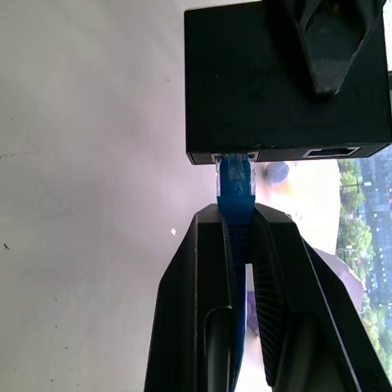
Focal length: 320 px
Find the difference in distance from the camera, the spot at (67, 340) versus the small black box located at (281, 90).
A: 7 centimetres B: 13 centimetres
A
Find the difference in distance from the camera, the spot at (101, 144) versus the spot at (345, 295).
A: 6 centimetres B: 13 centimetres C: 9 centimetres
B
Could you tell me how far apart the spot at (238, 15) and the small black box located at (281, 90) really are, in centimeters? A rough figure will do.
3 centimetres
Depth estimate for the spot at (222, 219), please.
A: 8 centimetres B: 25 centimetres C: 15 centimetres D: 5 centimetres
A
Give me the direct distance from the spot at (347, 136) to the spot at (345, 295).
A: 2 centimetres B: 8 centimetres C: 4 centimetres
C
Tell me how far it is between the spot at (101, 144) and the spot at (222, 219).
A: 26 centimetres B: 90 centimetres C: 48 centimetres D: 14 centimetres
D
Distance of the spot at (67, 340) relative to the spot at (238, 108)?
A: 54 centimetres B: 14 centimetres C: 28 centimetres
B
